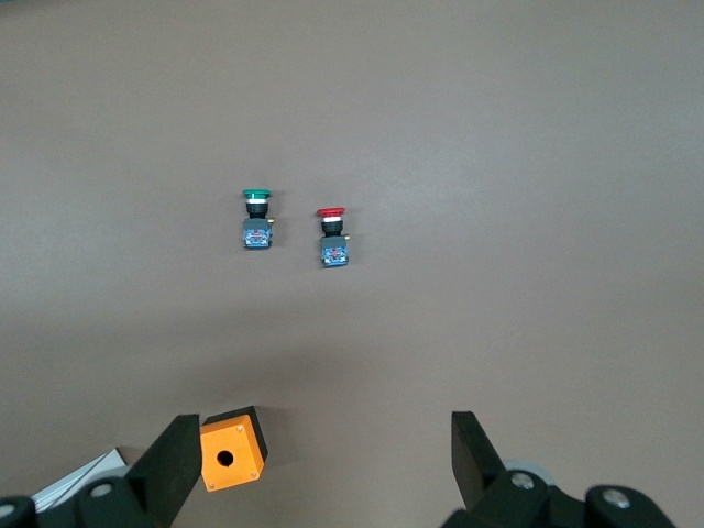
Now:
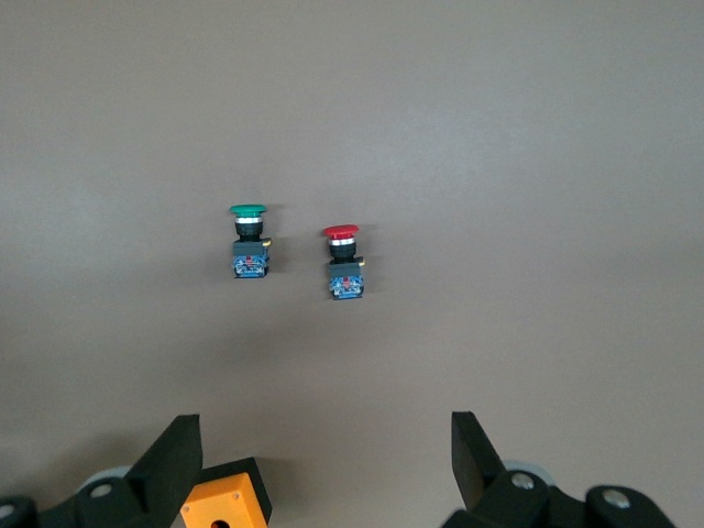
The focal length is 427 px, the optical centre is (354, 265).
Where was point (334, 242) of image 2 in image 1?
[325, 219]
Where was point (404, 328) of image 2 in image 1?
[381, 293]
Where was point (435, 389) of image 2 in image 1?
[407, 346]
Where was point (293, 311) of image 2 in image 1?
[290, 279]
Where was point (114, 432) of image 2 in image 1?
[135, 383]
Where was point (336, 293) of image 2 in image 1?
[326, 260]
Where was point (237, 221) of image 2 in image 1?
[247, 202]
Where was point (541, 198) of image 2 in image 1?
[491, 188]
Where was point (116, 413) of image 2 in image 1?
[137, 365]
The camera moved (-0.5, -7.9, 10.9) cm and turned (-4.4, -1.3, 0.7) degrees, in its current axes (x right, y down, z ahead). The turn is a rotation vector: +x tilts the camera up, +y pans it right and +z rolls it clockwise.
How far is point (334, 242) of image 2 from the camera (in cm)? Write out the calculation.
In image 1: (325, 219)
Lens distortion: small
Without the rotation = (325, 219) rotated by (4.4, 1.3, -0.7) degrees = (334, 186)
Parallax in y = 186 - 242 = -56 px
Pixels from centre = 186 - 265 = -79 px
Depth = (focal length × move down - pixels from centre × move ahead) / parallax = (427 × (-7.9) - (-79) × 10.9) / (-56) = (-3373.3 - (-861.1)) / (-56) = -2512.2 / (-56) = 44.9 cm
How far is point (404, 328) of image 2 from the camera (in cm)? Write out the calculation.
In image 1: (381, 293)
Lens distortion: small
Without the rotation = (381, 293) rotated by (4.4, 1.3, -0.7) degrees = (391, 260)
Parallax in y = 260 - 328 = -68 px
Pixels from centre = 260 - 265 = -5 px
Depth = (focal length × move down - pixels from centre × move ahead) / parallax = (427 × (-7.9) - (-5) × 10.9) / (-68) = (-3373.3 - (-54.5)) / (-68) = -3318.8 / (-68) = 48.8 cm
